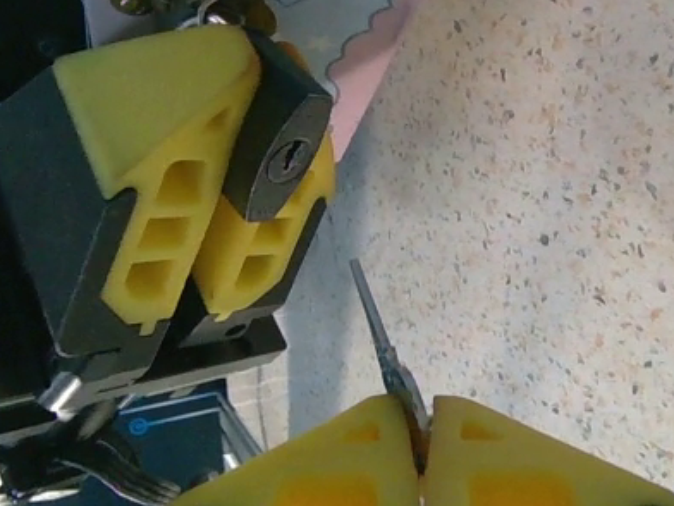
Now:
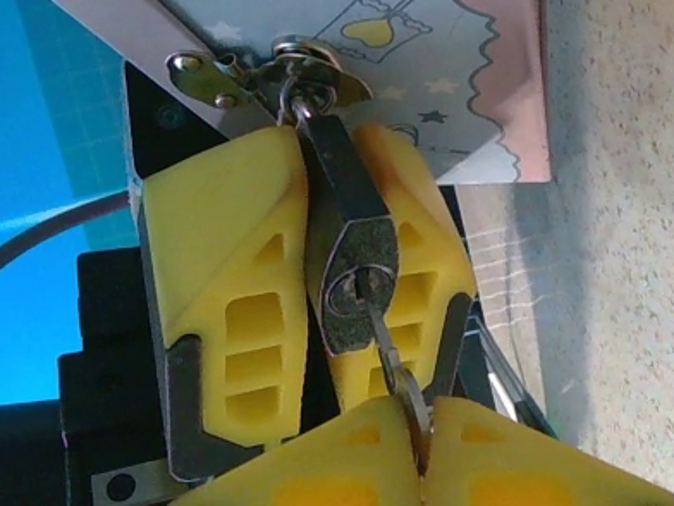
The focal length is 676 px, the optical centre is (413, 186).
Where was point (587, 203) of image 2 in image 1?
[359, 234]
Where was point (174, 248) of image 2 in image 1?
moved
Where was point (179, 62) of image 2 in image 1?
moved
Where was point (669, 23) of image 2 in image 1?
[450, 61]
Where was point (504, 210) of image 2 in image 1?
hidden
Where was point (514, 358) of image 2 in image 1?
[258, 426]
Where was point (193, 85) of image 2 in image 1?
moved
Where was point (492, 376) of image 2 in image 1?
[228, 456]
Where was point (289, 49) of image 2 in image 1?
moved
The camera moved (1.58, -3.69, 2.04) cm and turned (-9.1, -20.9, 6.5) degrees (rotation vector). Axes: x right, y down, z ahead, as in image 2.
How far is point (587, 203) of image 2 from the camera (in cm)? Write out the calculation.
Match in image 1: (359, 234)
Lens distortion: small
Corrected for the turn = (359, 234) rotated by (9.1, 20.9, -6.5) degrees = (611, 117)
Shift in y = 117 − 203 = -86 px
Pixels from centre = 117 − 186 = -69 px
Depth = (focal length × move down − pixels from centre × move ahead) ÷ shift = (676 × (-3.69) − (-69) × 2.04) ÷ (-86) = (-2494.44 − (-140.76)) ÷ (-86) = -2353.68 ÷ (-86) = 27.4 cm
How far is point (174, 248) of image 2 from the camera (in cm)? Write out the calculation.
Match in image 1: it moved, so can't triangulate
Estimated depth ≈ 11.3 cm
